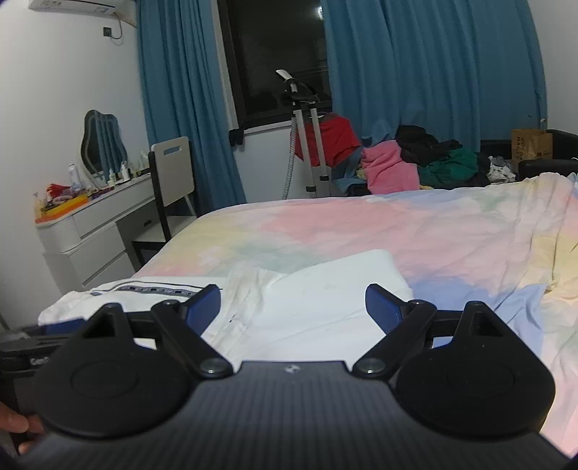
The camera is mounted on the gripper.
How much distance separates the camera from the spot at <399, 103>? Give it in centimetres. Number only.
146.3

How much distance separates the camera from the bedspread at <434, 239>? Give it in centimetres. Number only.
49.0

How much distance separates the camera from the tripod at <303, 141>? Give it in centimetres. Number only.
123.1

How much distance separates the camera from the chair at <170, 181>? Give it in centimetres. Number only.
139.8

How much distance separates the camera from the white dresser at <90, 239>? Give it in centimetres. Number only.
105.9

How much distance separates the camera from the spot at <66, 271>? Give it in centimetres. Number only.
95.0

